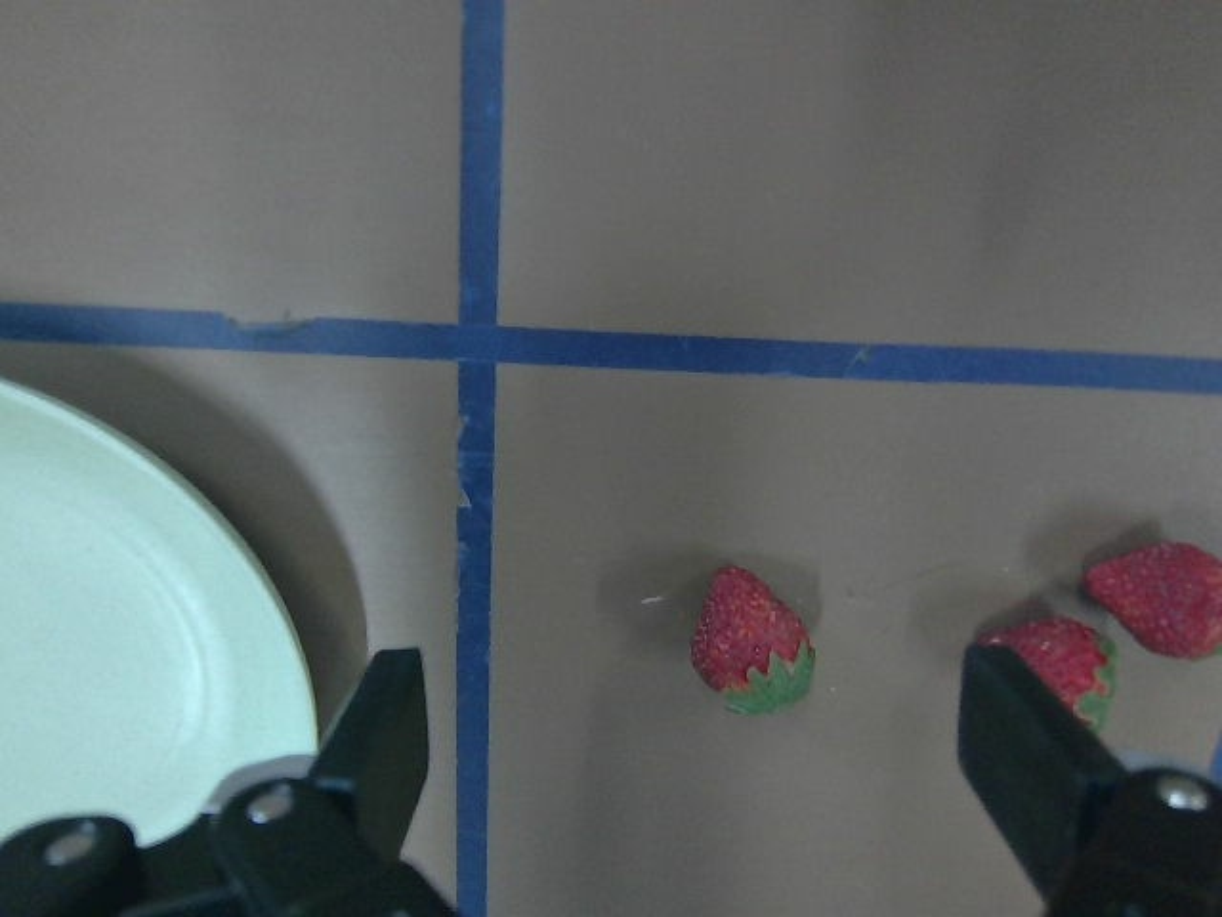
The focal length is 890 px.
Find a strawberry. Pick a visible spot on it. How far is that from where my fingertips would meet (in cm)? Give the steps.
Where the fingertips would meet: pixel (690, 672), depth ≈ 15.9 cm
Strawberry: pixel (753, 654), depth ≈ 23.1 cm
Ahead = object depth - fingertip depth = 23.1 - 15.9 = 7.2 cm
Right of the fingertips ≈ 2.1 cm
Down from the fingertips ≈ 1.3 cm
Total distance = sqrt(ahead^2 + right^2 + down^2) = sqrt(7.2^2 + 2.1^2 + 1.3^2) = 7.6 cm
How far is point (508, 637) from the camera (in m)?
0.257
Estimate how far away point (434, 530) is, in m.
0.244
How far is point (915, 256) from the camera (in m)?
0.224
